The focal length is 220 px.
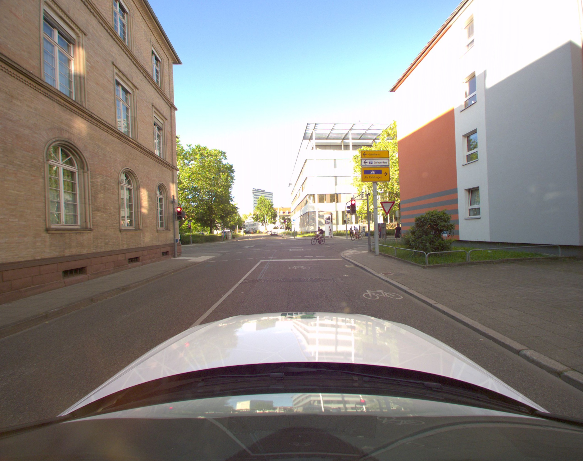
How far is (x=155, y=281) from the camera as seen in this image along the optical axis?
25.8 ft

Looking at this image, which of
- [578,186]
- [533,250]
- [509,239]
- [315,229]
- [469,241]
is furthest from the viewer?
[315,229]

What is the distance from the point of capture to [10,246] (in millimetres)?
5464

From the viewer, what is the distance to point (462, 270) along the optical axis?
673 cm

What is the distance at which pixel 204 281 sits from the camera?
24.1 feet

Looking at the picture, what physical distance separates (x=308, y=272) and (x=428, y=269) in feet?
13.1

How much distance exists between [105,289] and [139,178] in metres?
6.76

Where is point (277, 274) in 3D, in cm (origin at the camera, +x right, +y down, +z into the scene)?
(-65, 158, 769)

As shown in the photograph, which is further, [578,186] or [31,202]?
[578,186]

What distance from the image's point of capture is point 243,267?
955cm

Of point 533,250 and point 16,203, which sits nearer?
point 16,203

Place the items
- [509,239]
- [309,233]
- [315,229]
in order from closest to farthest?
[509,239]
[309,233]
[315,229]

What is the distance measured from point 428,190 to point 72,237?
57.3 ft

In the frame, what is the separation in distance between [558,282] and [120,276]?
42.9 feet

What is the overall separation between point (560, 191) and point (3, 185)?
54.3 feet

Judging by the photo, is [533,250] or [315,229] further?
[315,229]

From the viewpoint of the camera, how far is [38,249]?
6.12 m

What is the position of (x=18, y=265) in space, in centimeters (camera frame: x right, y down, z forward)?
(-708, 91, 558)

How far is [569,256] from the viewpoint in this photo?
24.3ft

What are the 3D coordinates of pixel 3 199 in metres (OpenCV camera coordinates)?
(-7.17, -0.73, 5.34)

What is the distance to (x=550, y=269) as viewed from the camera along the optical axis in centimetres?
610

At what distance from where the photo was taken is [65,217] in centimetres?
717

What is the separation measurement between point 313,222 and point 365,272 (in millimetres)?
39512
